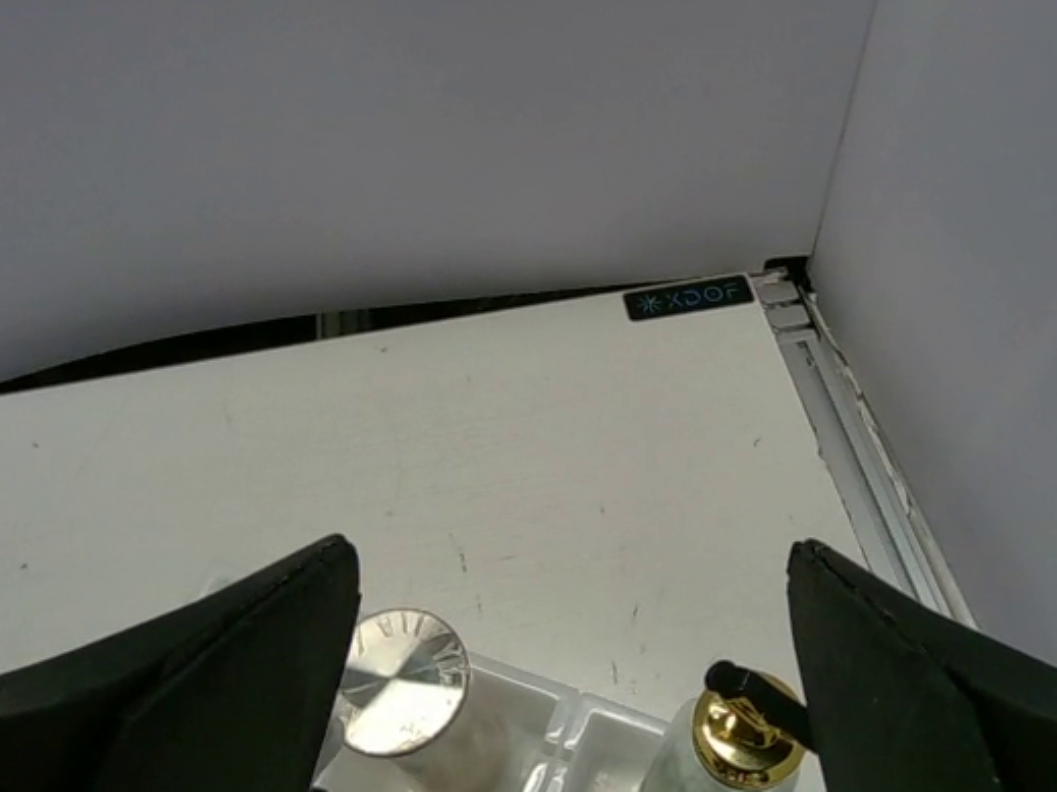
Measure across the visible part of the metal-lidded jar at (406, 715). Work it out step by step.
Real span ≈ 6.1 cm
Endpoints: (347, 746), (474, 681)
Span in the image = sqrt((474 - 347)^2 + (746 - 681)^2) = 143 px
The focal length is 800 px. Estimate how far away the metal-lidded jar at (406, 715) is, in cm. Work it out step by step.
Depth = focal length * real span / span in the image = 800 * 6.1 / 143 = 34.1 cm
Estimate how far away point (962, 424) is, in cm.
53.8
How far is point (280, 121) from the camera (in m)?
0.534
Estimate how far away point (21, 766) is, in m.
0.065
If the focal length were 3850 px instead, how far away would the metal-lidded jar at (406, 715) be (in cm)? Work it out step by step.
Depth = focal length * real span / span in the image = 3850 * 6.1 / 143 = 164.2 cm
